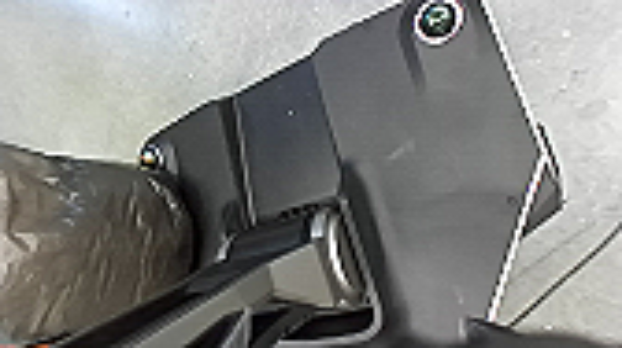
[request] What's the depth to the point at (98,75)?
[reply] Approx. 43.5 in.
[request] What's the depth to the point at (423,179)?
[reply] Approx. 16.0 in.
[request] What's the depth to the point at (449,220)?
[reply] Approx. 15.3 in.
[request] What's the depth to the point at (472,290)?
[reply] Approx. 14.7 in.
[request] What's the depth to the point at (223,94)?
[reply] Approx. 34.5 in.
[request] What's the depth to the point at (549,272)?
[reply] Approx. 23.4 in.
